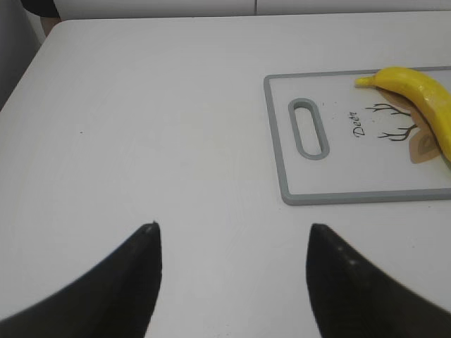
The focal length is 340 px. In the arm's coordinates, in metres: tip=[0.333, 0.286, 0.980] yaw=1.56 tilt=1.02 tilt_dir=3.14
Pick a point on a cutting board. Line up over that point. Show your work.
Cutting board: pixel (351, 144)
Spot straight below the gripper: below the image
Offset right in the image ≈ 0.148 m
Offset up in the image ≈ 0.235 m
Image right, in the arm's axes = (cos(yaw), sin(yaw)) = (cos(1.56), sin(1.56)) = (0.011, 1.000)
Image up, in the arm's axes = (-sin(yaw), cos(yaw)) = (-1.000, 0.011)
Move = offset right × image right + offset up × image up = 0.148 × (0.011, 1.000) + 0.235 × (-1.000, 0.011) = (-0.233, 0.151) m
Target = tip + move = (0.333, 0.286) + (-0.233, 0.151) = (0.100, 0.437) m
Distance to move = √((-0.233)² + 0.151²) = 0.278 m
Lined up already (within 0.02 m)? 0.278 ≥ 0.02, so no
